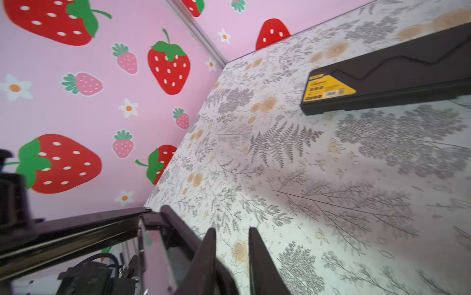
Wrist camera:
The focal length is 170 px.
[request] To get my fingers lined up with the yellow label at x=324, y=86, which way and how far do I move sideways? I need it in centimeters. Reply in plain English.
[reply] Measured sideways from the fingers, the position of the yellow label at x=324, y=86 is 16.4 cm right.
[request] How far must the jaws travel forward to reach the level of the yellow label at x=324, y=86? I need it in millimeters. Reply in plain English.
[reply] The axial distance from the jaws to the yellow label at x=324, y=86 is 236 mm.
